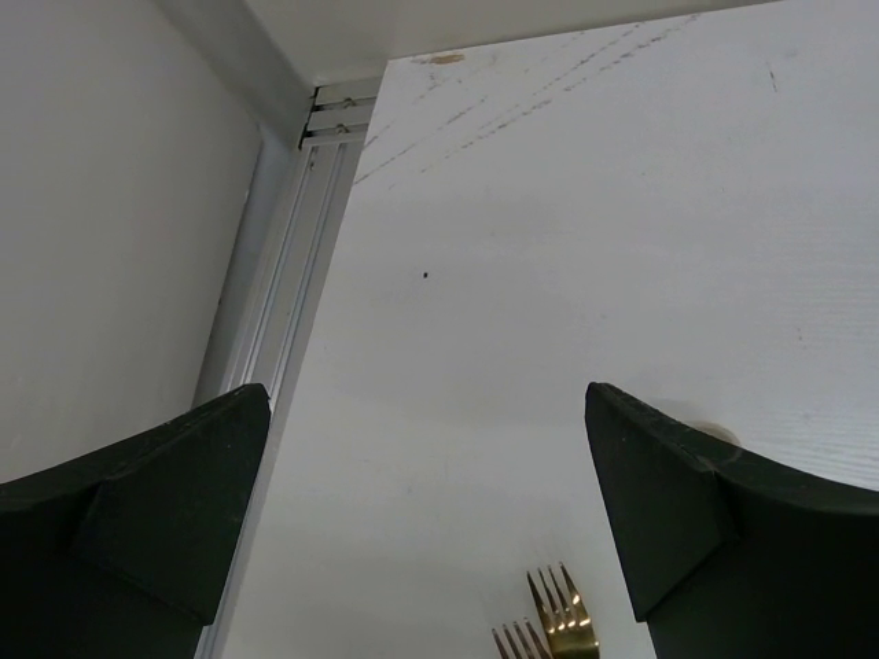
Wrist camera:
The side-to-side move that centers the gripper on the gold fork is 6.7 cm right.
